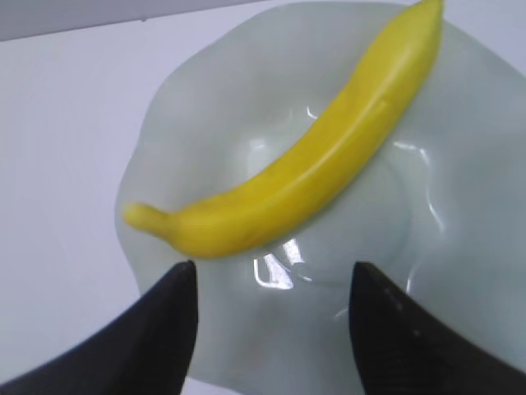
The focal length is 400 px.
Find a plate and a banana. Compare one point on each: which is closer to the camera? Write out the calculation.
Plate: at (433, 211), depth ≈ 23.6 cm
Banana: at (234, 221), depth ≈ 21.3 cm
Compare the depths: 21.3 < 23.6
Answer: banana
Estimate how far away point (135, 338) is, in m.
0.078
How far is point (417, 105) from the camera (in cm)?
22.8
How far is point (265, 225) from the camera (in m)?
0.215
